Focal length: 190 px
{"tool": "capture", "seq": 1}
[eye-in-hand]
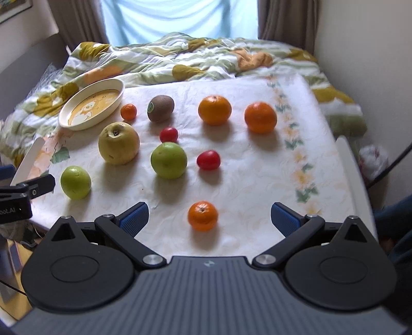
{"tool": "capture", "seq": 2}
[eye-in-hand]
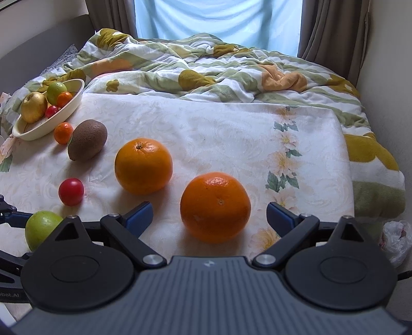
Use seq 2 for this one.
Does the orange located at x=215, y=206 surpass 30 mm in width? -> Yes.
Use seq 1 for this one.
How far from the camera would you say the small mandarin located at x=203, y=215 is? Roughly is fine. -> I'd estimate 209 mm.
